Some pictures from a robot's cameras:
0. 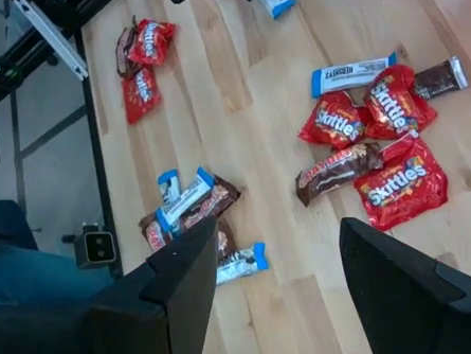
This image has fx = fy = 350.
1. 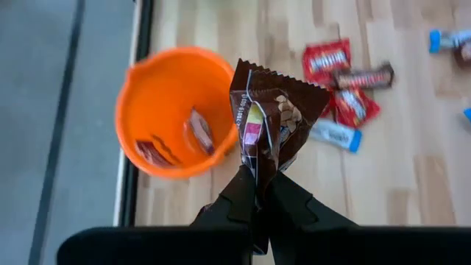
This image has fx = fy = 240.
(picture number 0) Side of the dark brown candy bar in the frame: right.
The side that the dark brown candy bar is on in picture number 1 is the right.
